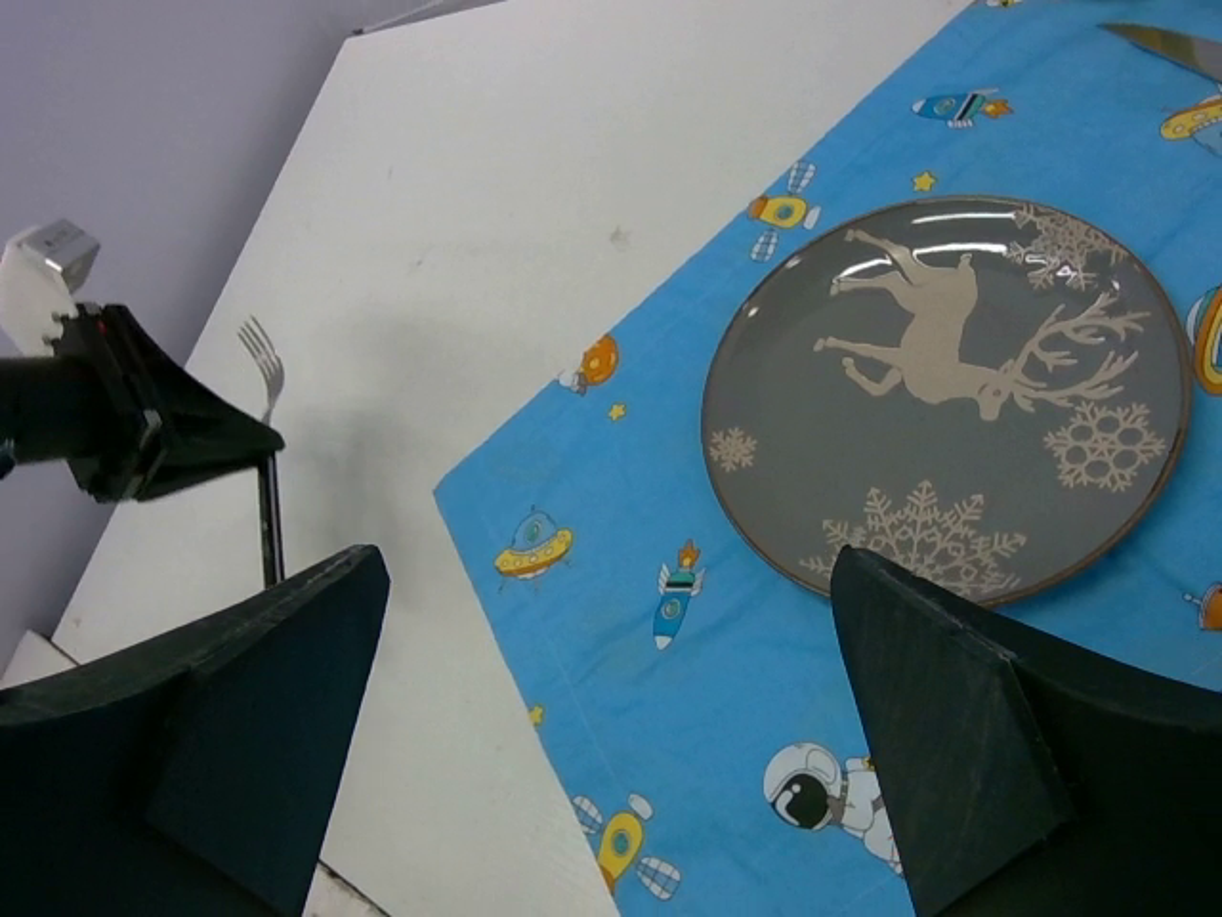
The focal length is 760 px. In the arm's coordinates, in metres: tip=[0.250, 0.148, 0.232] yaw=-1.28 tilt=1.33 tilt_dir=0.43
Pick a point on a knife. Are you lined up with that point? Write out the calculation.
Knife: at (1194, 52)
Spot straight below the gripper: (862, 696)
Offset right in the picture ~ 0.197 m
Offset up in the picture ~ 0.285 m
Picture right, in the arm's axes = (cos(yaw), sin(yaw)) = (cos(-1.28), sin(-1.28)) = (0.287, -0.958)
Picture up, in the arm's axes = (-sin(yaw), cos(yaw)) = (0.958, 0.287)
Move = offset right * picture right + offset up * picture up = 0.197 * (0.287, -0.958) + 0.285 * (0.958, 0.287) = (0.330, -0.107) m
Target = tip + move = (0.250, 0.148) + (0.330, -0.107) = (0.580, 0.041) m
Length of the move = sqrt(0.330**2 + (-0.107)**2) = 0.347 m
Lined up (within 0.02 m)? 0.347 >= 0.02, so no
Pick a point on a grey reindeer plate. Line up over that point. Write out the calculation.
Grey reindeer plate: at (948, 392)
Spot straight below the gripper: (862, 696)
Offset right in the picture ~ 0.060 m
Offset up in the picture ~ 0.134 m
Picture right, in the arm's axes = (cos(yaw), sin(yaw)) = (cos(-1.28), sin(-1.28)) = (0.287, -0.958)
Picture up, in the arm's axes = (-sin(yaw), cos(yaw)) = (0.958, 0.287)
Move = offset right * picture right + offset up * picture up = 0.060 * (0.287, -0.958) + 0.134 * (0.958, 0.287) = (0.146, -0.019) m
Target = tip + move = (0.250, 0.148) + (0.146, -0.019) = (0.396, 0.129) m
Length of the move = sqrt(0.146**2 + (-0.019)**2) = 0.147 m
Lined up before moving (within 0.02 m)? 0.147 >= 0.02, so no
